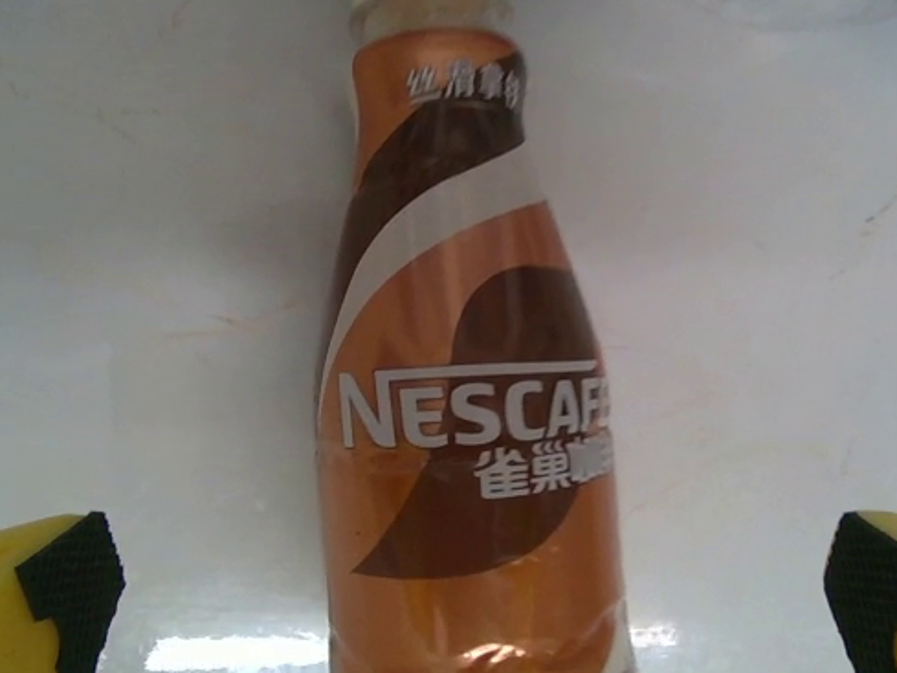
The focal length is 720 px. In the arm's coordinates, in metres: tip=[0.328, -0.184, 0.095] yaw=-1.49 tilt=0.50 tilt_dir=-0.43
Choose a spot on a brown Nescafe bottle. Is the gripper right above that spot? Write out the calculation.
Brown Nescafe bottle: pixel (477, 611)
Where the gripper would land: (439, 508)
Gap right in the picture ~ 0.005 m
Gap up in the picture ~ -0.015 m
Picture right, in the arm's axes = (cos(yaw), sin(yaw)) = (cos(-1.49), sin(-1.49)) = (0.081, -0.997)
Picture up, in the arm's axes = (-sin(yaw), cos(yaw)) = (0.997, 0.081)
Move = gap right * picture right + gap up * picture up = 0.005 * (0.081, -0.997) + (-0.015) * (0.997, 0.081) = (-0.015, -0.006) m
Target = tip + move = (0.328, -0.184) + (-0.015, -0.006) = (0.313, -0.190) m
Distance to move = sqrt((-0.015)**2 + (-0.006)**2) = 0.016 m
Lined up (within 0.02 m)? 0.016 < 0.02, so yes
